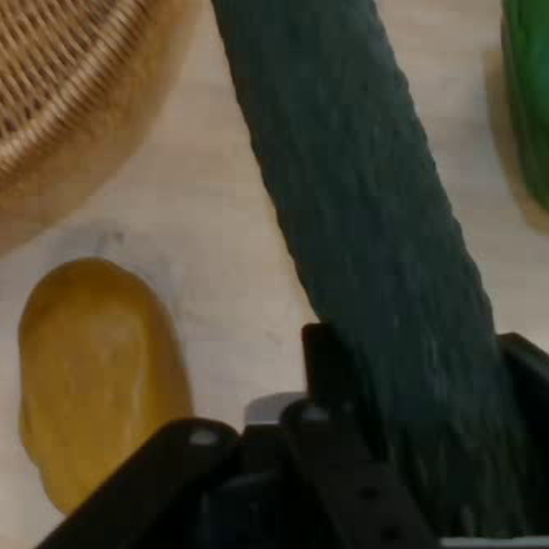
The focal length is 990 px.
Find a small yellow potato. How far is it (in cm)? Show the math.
Location: (99, 371)
Edges: (20, 410), (176, 337)
Span in the image = √((176 - 20)² + (410 - 337)²) = 172 px
Actual span ≈ 6.0 cm
Depth = focal length · actual span / span in the image = 990 · 6.0 / 172 = 34.5 cm
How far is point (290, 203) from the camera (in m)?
0.178
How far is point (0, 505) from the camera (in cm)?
38.8
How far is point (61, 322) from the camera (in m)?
0.345
